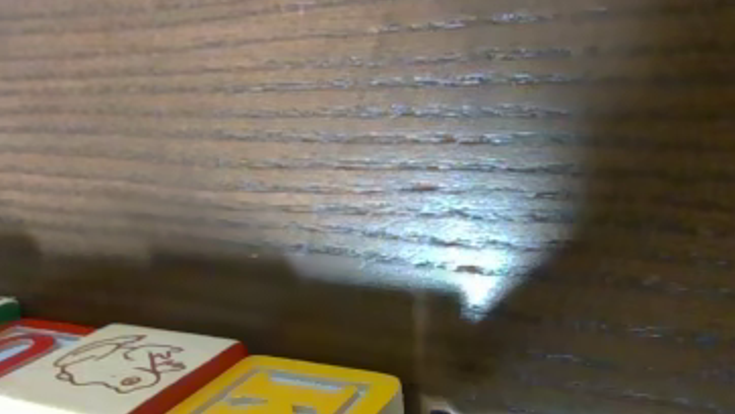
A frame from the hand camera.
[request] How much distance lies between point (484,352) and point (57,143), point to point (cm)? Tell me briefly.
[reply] Just about 8.8 cm.
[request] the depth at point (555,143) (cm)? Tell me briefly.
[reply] Its depth is about 8.6 cm.
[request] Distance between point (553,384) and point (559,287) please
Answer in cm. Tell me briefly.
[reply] Looks like 1.5 cm.
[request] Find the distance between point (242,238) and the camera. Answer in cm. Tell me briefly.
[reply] Looks like 11.3 cm.
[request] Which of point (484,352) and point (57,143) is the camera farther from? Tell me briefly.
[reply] Farther: point (57,143)
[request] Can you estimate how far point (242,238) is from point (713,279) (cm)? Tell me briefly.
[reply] About 7.2 cm, straight-line.
